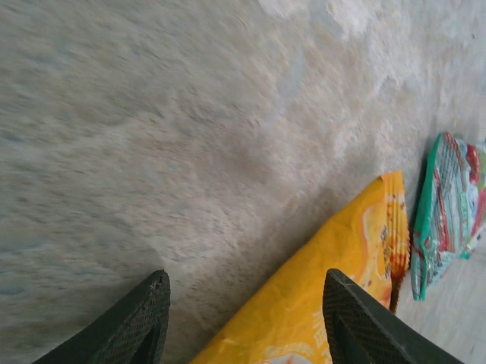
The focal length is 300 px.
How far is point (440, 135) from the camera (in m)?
0.22
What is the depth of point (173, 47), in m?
0.08
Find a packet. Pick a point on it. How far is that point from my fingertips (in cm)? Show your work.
Where the fingertips would meet: at (246, 285), depth: about 9.6 cm
Packet: at (451, 212), depth: about 21.8 cm
Ahead = object depth - fingertip depth = 21.8 - 9.6 = 12.2 cm
Right of the fingertips: about 15.4 cm
Down from the fingertips: about -1.1 cm
Distance = sqrt(ahead^2 + right^2 + down^2) = sqrt(12.2^2 + 15.4^2 + (-1.1)^2) = 19.7 cm
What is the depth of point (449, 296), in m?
0.40
